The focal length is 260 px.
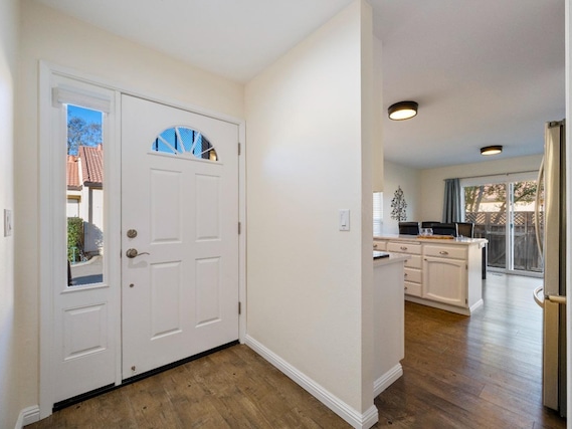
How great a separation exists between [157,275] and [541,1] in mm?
3061

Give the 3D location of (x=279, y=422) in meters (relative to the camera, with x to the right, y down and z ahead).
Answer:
(-0.03, 1.21, 1.49)

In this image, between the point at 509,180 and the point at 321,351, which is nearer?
the point at 321,351

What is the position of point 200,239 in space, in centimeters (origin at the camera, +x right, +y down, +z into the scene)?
(-72, 21, 222)

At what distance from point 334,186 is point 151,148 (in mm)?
1419

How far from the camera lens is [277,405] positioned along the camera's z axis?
1.63 meters

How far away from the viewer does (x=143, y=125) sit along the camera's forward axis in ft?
6.45

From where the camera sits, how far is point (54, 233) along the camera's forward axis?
1.65 metres

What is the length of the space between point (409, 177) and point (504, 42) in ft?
16.0

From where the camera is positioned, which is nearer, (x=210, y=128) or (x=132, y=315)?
(x=132, y=315)

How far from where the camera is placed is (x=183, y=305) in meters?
2.14

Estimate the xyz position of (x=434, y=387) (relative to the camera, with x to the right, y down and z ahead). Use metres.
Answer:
(1.06, 1.23, 1.75)

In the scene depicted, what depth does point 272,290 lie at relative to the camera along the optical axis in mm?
2148

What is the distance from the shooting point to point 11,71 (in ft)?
4.63

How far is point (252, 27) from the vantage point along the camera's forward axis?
172cm

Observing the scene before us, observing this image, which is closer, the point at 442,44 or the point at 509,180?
the point at 442,44

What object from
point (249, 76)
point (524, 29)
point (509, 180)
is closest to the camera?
point (524, 29)

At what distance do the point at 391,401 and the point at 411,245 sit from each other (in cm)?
234

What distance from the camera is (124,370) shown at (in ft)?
6.15

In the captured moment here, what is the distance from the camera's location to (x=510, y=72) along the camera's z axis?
214 centimetres

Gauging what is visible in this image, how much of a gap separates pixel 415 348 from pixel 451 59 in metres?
2.51

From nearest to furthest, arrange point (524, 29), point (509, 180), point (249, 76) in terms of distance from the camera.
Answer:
point (524, 29), point (249, 76), point (509, 180)

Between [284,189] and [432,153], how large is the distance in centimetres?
429
